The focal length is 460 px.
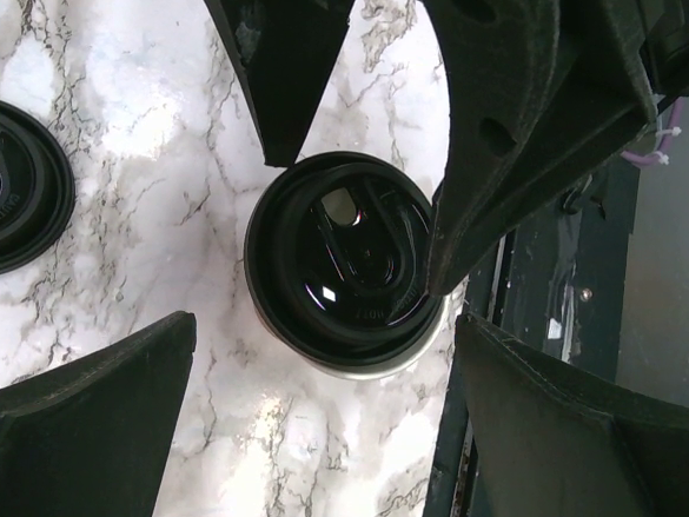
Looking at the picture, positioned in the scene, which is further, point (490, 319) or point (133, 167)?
point (490, 319)

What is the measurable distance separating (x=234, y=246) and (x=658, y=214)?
1.287ft

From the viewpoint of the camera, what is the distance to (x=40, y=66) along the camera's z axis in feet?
0.803

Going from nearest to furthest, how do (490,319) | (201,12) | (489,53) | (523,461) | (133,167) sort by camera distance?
(489,53), (523,461), (133,167), (201,12), (490,319)

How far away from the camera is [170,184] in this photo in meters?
0.263

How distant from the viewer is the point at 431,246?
13.7cm

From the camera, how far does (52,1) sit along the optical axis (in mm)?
252

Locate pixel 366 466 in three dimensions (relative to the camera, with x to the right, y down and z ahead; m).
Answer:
(0.014, 0.130, 0.284)

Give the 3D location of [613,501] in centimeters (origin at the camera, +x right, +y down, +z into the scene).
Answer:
(3.8, 3.4, 6.4)

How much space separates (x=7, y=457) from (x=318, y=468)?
0.230 metres

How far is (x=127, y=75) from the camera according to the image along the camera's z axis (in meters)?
0.262

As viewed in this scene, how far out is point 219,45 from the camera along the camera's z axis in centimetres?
28.6

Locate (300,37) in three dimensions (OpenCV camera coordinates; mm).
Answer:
(-16, -81, 168)

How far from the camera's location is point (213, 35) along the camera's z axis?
0.285m

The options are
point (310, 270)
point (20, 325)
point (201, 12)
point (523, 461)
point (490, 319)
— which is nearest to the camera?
point (523, 461)

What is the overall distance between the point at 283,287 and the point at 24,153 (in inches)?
6.10

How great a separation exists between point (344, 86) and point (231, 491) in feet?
0.862

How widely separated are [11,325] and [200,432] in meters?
0.109

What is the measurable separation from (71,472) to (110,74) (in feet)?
0.791

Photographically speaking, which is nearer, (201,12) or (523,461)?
(523,461)

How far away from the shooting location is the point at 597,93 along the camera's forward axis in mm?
110

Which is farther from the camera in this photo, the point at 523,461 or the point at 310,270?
the point at 310,270

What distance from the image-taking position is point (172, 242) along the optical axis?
259 mm
